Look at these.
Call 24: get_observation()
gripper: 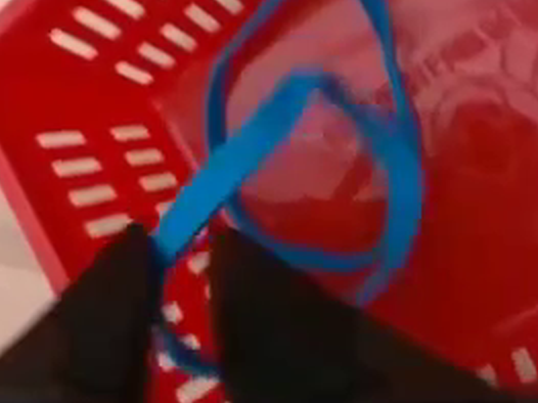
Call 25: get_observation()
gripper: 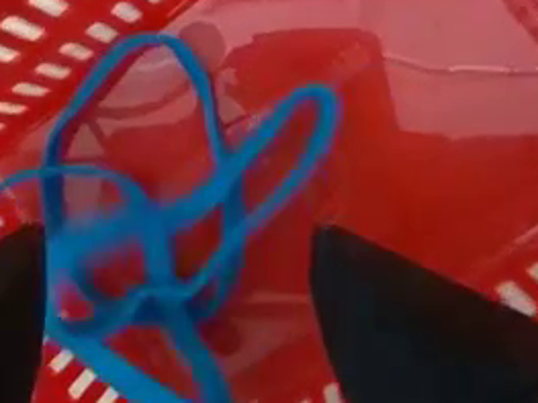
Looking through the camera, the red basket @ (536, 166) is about 15.2 cm away.
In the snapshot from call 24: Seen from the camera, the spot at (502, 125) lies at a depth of 14.7 cm.
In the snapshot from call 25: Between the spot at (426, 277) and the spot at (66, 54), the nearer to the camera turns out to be the spot at (426, 277).
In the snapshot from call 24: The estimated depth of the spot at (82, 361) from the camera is 6.2 cm.
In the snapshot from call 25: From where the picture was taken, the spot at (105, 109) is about 15.0 cm away.
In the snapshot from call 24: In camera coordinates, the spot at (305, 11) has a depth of 15.3 cm.
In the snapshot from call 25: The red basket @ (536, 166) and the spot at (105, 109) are 9.3 cm apart.
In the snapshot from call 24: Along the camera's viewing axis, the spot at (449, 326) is 15.3 cm out.
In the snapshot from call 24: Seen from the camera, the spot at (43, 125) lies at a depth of 12.8 cm.
